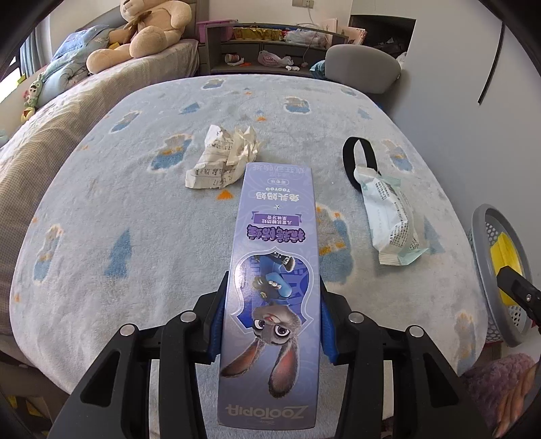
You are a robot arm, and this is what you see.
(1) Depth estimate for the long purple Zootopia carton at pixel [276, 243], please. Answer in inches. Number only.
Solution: 4.1
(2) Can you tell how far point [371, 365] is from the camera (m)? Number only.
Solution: 0.052
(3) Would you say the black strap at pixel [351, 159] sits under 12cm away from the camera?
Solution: No
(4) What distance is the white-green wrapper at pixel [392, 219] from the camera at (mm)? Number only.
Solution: 170
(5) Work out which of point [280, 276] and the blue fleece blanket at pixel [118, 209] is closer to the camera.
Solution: point [280, 276]
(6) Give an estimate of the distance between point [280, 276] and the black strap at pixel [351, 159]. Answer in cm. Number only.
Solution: 19.5
